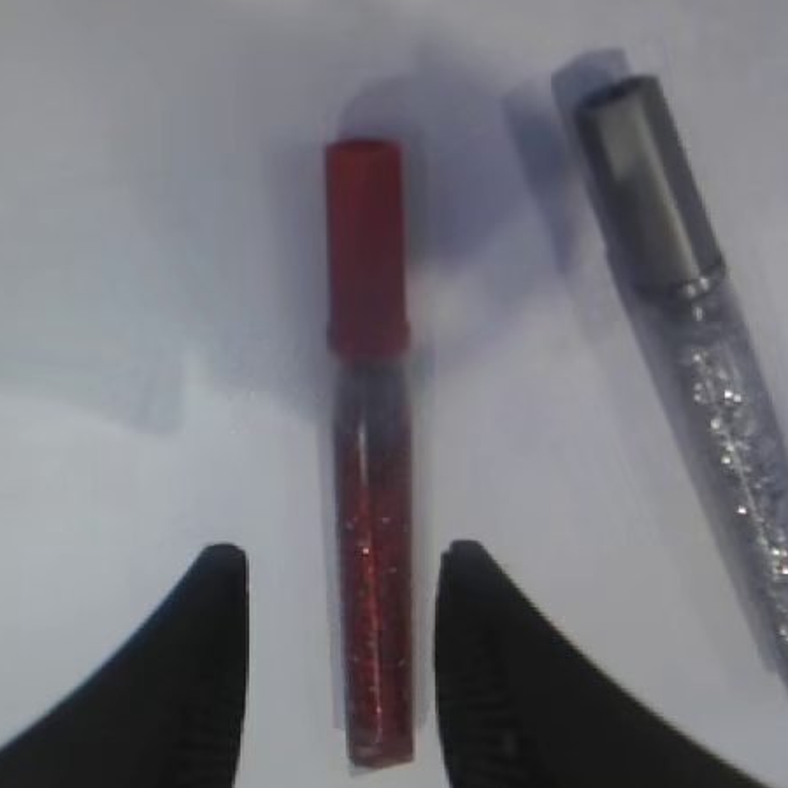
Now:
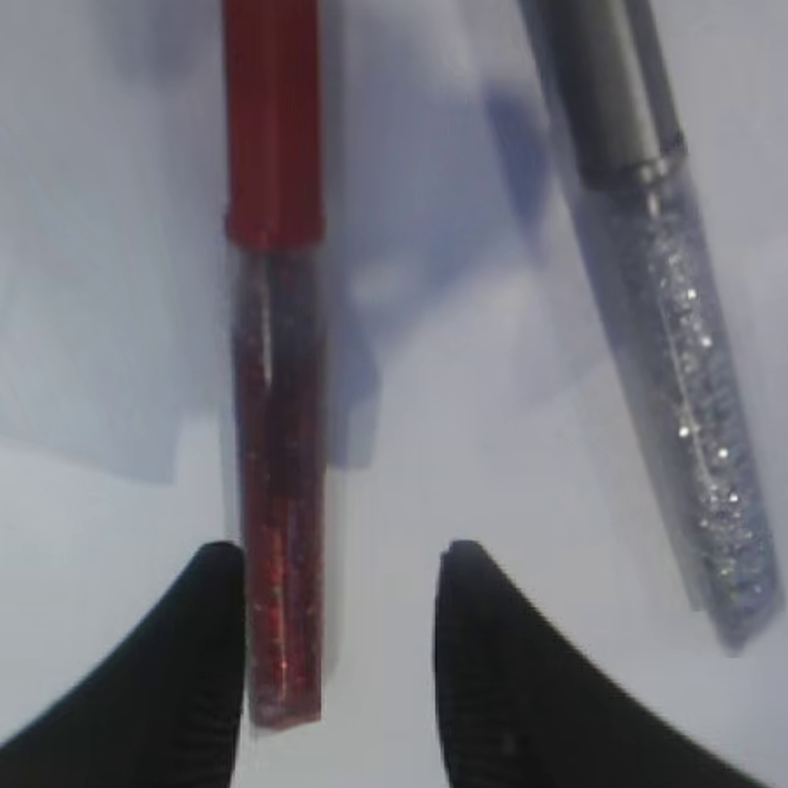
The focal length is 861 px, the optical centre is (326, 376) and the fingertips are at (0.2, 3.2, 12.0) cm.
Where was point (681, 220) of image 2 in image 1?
[724, 328]
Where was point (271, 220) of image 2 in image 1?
[361, 331]
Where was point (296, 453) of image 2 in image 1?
[387, 527]
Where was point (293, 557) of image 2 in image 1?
[387, 615]
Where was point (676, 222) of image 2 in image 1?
[720, 329]
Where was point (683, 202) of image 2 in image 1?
[725, 313]
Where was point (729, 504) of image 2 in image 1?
out of view
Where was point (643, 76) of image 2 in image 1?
[680, 211]
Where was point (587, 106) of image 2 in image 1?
[634, 237]
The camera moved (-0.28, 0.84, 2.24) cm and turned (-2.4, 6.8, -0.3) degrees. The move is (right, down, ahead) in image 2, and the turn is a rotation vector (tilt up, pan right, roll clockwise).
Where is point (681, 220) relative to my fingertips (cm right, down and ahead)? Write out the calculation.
In image 1: (724, 328)
Lens distortion: small
Corrected for the turn = (724, 328) rotated by (2.4, -6.8, 0.3) degrees = (607, 296)
Shift in y = 296 − 220 = 76 px
Pixels from centre = 296 − 376 = -80 px
Depth = (focal length × move down − pixels from centre × move ahead) / shift = (861 × 0.84 − (-80) × 2.24) / 76 = (723.24 − (-179.2)) / 76 = 902.44 / 76 = 11.9 cm
Right of the camera = (x − centre x) × depth / focal length = (681 − 326) × 11.9 / 861 = 4.9 cm
Down from the camera = (y − centre y) × depth / focal length = (220 − 376) × 11.9 / 861 = -2.2 cm
Offset = (right, down, depth) − fingertips = (4.9, -2.2, 11.9) − (0.2, 3.2, 12.0) = (4.7, -5.4, -0.1) cm
Would closing now pinch that exact spot? no
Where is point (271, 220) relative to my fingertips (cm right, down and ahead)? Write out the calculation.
In image 1: (361, 331)
Lens distortion: small
Corrected for the turn = (361, 331) rotated by (2.4, -6.8, 0.3) degrees = (259, 294)
Shift in y = 294 − 220 = 74 px
Pixels from centre = 294 − 376 = -82 px
Depth = (focal length × move down − pixels from centre × move ahead) / shift = (861 × 0.84 − (-82) × 2.24) / 74 = (723.24 − (-183.68)) / 74 = 906.92 / 74 = 12.3 cm
Right of the camera = (x − centre x) × depth / focal length = (271 − 326) × 12.3 / 861 = -0.8 cm
Down from the camera = (y − centre y) × depth / focal length = (220 − 376) × 12.3 / 861 = -2.2 cm
Offset = (right, down, depth) − fingertips = (-0.8, -2.2, 12.3) − (0.2, 3.2, 12.0) = (-1.0, -5.4, 0.3) cm
Would closing now pinch that exact spot? no
